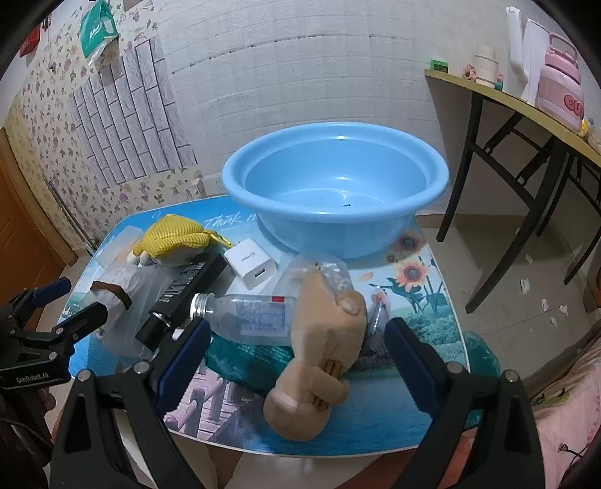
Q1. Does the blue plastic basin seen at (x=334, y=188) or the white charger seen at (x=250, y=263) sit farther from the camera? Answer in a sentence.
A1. My answer is the blue plastic basin.

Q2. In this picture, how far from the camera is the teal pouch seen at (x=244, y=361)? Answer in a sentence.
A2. The depth is 0.162 m.

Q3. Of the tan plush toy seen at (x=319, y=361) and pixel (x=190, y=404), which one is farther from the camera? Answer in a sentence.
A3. Pixel (x=190, y=404) is the more distant one.

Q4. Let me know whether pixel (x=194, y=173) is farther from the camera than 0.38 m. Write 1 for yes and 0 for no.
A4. 1

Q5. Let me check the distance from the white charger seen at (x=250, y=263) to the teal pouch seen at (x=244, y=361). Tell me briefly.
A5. Around 0.099 m.

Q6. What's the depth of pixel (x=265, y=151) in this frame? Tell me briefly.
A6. 0.306 m, roughly.

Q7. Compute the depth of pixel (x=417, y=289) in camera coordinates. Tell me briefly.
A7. Roughly 0.209 m from the viewpoint.

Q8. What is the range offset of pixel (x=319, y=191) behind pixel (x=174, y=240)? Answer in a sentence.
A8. My estimate is 0.123 m.

